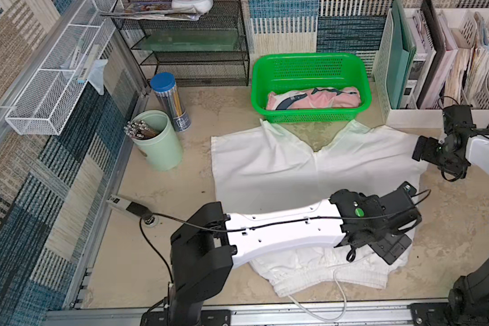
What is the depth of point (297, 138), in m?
1.06
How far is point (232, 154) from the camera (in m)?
1.04
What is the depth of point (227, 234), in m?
0.45
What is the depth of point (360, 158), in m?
1.01
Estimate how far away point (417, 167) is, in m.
1.00
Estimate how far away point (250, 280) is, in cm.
81.5
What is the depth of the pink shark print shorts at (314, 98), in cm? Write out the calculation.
True size ~ 29.7 cm
Edge pixels: (267, 100), (360, 95)
Size in the image = sqrt((360 - 267)**2 + (100 - 95)**2) = 93 px
Focal length ~ 340 px
Depth = focal length * true size / size in the image = 340 * 29.7 / 93 = 108.6 cm
